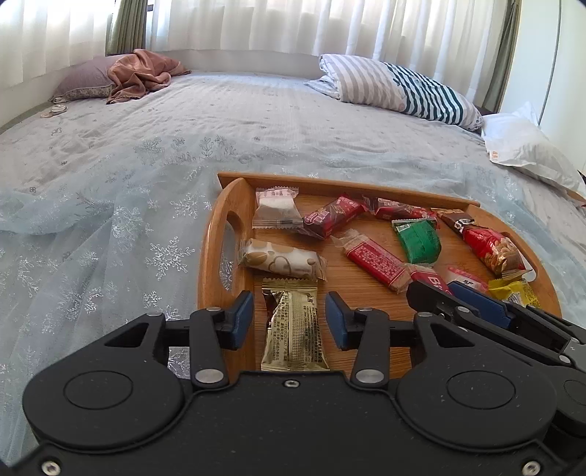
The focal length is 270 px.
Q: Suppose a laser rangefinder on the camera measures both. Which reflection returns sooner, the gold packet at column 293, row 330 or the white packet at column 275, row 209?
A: the gold packet
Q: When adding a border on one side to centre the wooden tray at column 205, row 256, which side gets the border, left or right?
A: left
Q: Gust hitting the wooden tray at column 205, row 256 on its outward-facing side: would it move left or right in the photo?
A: right
